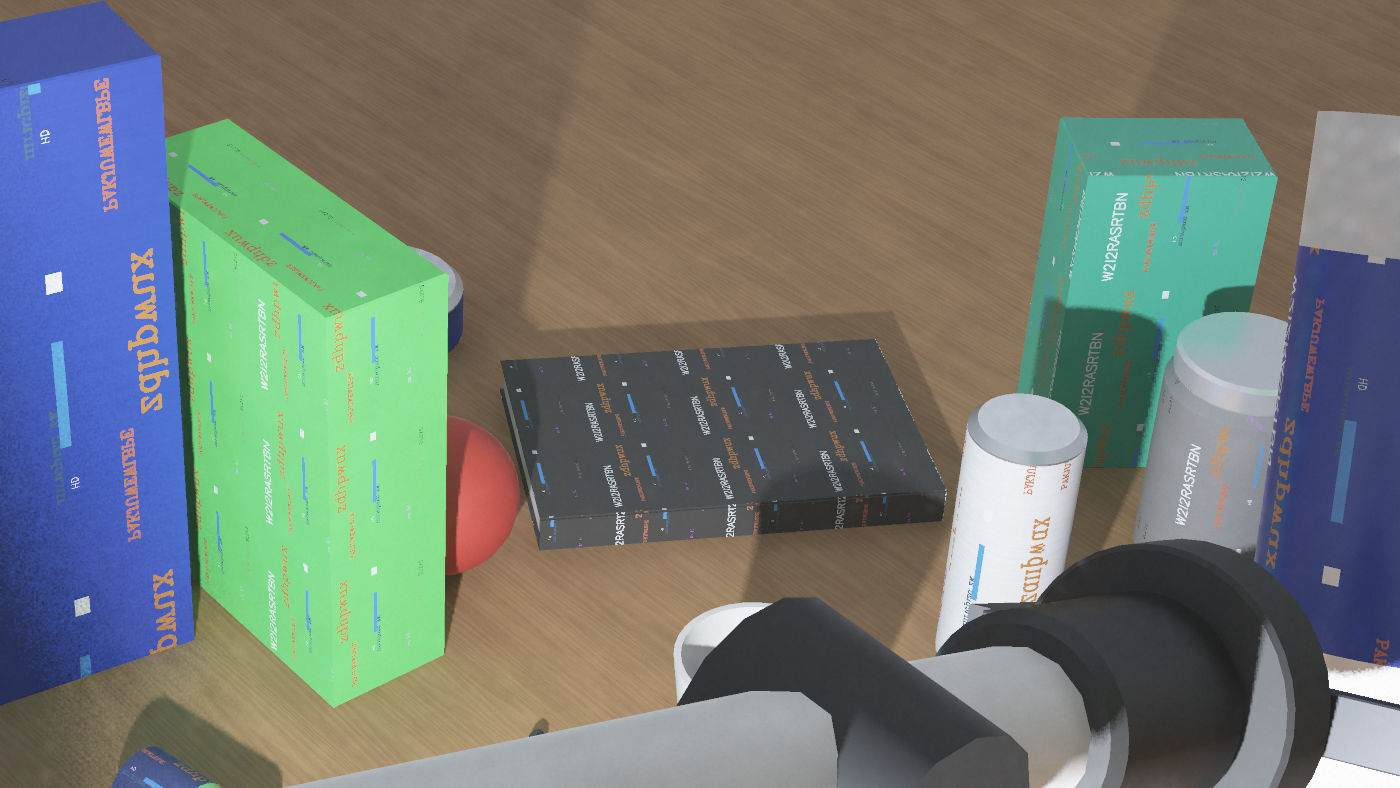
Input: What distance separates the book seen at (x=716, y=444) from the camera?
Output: about 131.6 centimetres
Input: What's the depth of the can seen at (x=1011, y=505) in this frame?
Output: about 113.8 centimetres
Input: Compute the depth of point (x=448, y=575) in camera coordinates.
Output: about 124.4 centimetres
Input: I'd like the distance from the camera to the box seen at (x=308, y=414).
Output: about 108.4 centimetres
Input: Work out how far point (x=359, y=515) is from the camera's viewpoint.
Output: about 111.2 centimetres
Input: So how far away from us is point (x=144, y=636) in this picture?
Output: about 117.4 centimetres
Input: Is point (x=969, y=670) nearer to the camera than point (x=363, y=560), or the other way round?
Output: point (x=969, y=670)
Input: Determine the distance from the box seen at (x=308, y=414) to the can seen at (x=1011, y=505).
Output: about 30.7 centimetres
